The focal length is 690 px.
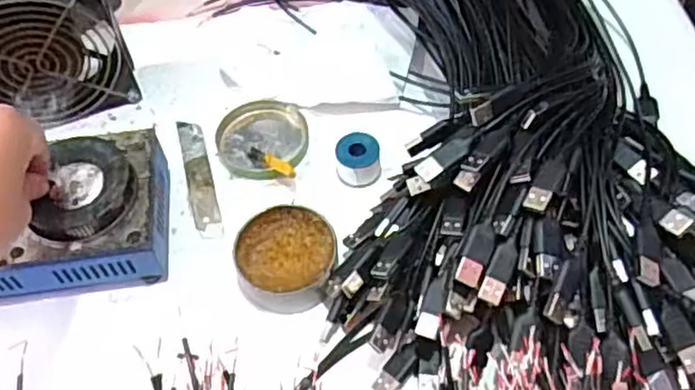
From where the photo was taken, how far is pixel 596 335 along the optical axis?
356 mm

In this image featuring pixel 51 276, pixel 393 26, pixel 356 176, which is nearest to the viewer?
pixel 51 276

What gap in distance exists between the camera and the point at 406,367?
0.40 meters

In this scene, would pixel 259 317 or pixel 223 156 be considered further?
pixel 223 156

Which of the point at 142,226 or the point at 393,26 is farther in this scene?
the point at 393,26

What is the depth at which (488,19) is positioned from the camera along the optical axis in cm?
46.6

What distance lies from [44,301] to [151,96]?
7.28 inches

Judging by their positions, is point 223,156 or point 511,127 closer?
point 511,127

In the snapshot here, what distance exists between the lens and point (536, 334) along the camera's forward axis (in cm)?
35.3

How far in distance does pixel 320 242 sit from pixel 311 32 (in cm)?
18.2

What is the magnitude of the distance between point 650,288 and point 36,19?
0.41m

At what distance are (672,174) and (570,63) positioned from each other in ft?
0.32

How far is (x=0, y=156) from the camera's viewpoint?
32.3cm

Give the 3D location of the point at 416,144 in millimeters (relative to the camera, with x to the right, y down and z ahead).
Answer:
(43, -31, 423)

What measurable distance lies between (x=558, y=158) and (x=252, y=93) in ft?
0.80

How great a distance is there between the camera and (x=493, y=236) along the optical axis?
1.194 ft

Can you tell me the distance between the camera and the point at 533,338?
353mm

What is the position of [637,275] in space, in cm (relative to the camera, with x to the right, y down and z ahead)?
(14.9, 4.1, 35.3)

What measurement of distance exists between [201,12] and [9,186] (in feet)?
0.97

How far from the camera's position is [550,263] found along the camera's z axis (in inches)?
14.09

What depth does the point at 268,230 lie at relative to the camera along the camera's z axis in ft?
1.45

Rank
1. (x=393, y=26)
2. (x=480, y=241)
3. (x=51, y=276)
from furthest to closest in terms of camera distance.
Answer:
1. (x=393, y=26)
2. (x=51, y=276)
3. (x=480, y=241)

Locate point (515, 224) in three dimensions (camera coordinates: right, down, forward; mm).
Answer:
(90, 16, 370)
